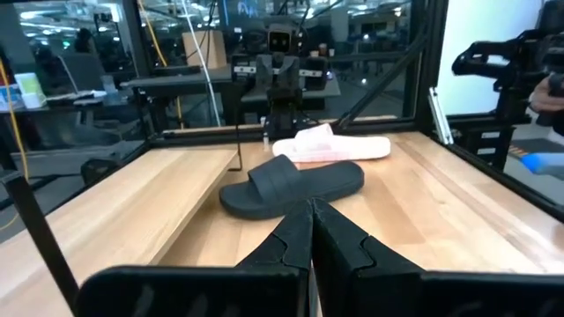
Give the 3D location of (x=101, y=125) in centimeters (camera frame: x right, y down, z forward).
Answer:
(-185.9, -36.6, 287.8)

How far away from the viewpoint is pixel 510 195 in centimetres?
44.0

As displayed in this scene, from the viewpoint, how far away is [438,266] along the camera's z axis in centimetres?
31.6

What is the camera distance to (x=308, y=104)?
1.01 metres

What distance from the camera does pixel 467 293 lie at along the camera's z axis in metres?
0.04

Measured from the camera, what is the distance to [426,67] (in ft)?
2.28

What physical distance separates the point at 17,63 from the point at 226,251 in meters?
4.17

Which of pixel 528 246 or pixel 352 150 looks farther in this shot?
pixel 352 150

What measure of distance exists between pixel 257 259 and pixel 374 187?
455 millimetres

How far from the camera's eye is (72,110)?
186.2 cm

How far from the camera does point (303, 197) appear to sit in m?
0.42

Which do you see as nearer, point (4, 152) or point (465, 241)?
point (465, 241)

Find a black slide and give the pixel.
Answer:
(291,187)

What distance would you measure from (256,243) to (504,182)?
421mm

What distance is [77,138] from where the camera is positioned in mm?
3225

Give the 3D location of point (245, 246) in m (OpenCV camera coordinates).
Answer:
(-0.051, 0.110, 0.370)

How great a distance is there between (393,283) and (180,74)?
123.0 centimetres
